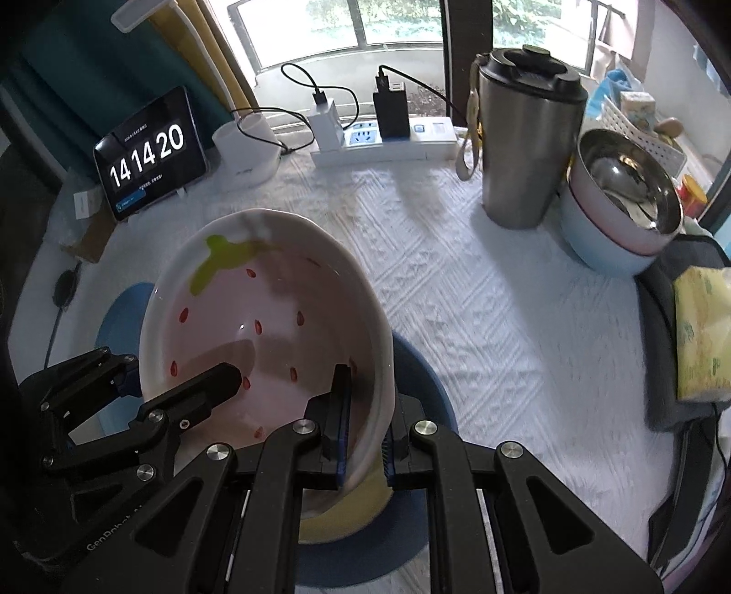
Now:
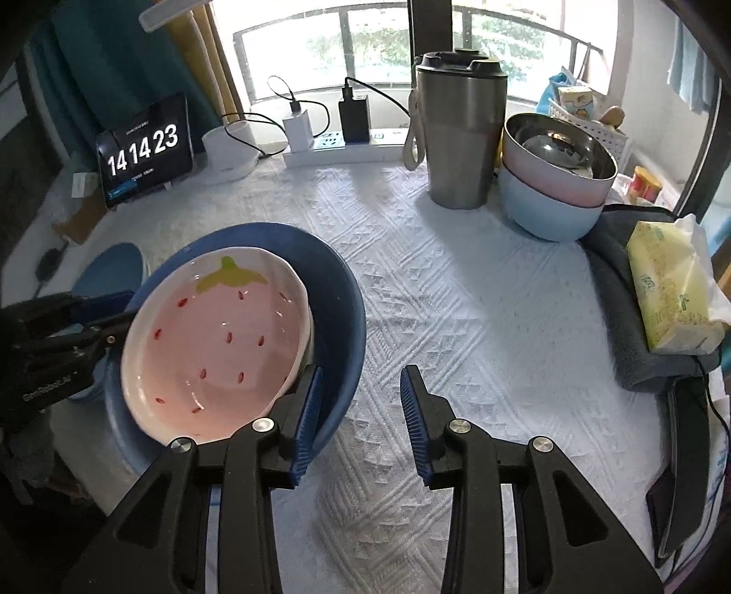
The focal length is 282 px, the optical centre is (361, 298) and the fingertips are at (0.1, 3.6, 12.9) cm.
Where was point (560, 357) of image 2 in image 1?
[602, 403]
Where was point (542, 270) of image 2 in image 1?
[596, 308]
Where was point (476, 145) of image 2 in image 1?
[545, 169]
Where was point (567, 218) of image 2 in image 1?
[629, 262]
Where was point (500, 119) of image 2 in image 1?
[573, 145]
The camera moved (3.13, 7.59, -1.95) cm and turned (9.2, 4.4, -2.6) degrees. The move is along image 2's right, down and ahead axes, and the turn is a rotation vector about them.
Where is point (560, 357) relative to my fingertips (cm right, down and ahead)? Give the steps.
Match in image 1: (602, 403)
Lens distortion: too large to triangulate
Estimated depth ≈ 17.4 cm
Right of the camera ≈ 15.3 cm
Down from the camera ≈ 4.5 cm
From the fingertips = (right, down, depth) - fingertips = (15.3, 4.5, 17.4) - (0.1, 3.6, 12.9) = (15.2, 0.9, 4.5) cm
Would the fingertips close on that exact spot? no
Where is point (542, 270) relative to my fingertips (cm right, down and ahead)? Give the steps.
Match in image 1: (596, 308)
Lens distortion: too large to triangulate
Estimated depth ≈ 22.3 cm
Right of the camera ≈ 16.8 cm
Down from the camera ≈ -2.6 cm
From the fingertips = (right, down, depth) - fingertips = (16.8, -2.6, 22.3) - (0.1, 3.6, 12.9) = (16.7, -6.2, 9.4) cm
Would the fingertips close on that exact spot? no
